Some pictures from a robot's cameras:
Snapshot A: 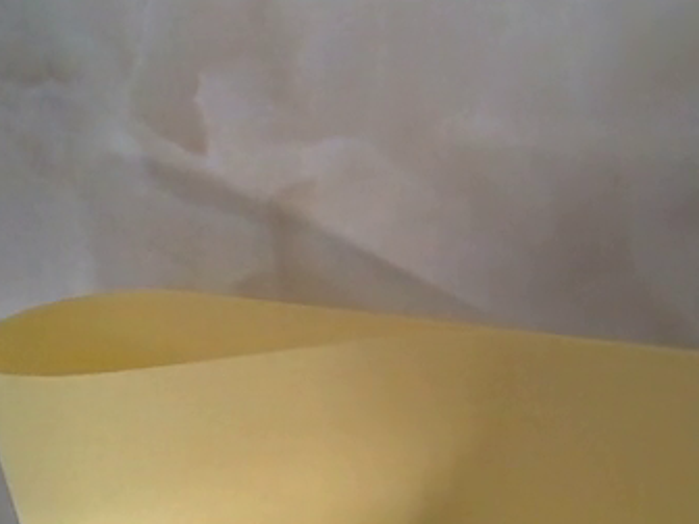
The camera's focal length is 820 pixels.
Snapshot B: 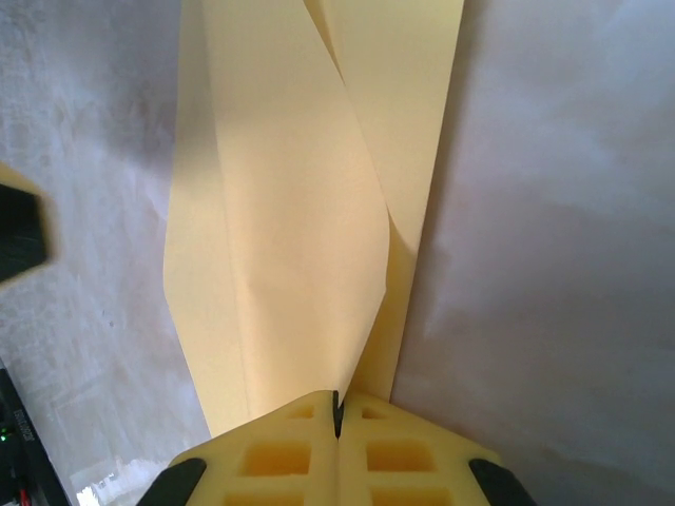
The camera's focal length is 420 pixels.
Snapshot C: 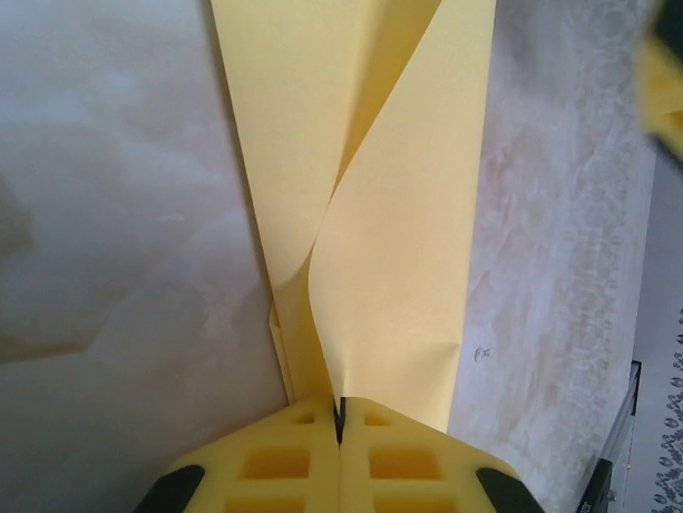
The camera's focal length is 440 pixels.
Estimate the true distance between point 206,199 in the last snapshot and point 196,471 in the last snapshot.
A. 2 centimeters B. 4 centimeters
B. 4 centimeters

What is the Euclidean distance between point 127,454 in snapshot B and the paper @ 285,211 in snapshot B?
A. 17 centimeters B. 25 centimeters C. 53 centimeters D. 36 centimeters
A. 17 centimeters

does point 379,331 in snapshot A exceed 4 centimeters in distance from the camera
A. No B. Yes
B. Yes

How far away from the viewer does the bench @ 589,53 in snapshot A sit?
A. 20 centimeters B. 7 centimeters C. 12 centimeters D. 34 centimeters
B. 7 centimeters

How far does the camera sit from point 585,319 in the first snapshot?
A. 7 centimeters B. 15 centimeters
A. 7 centimeters

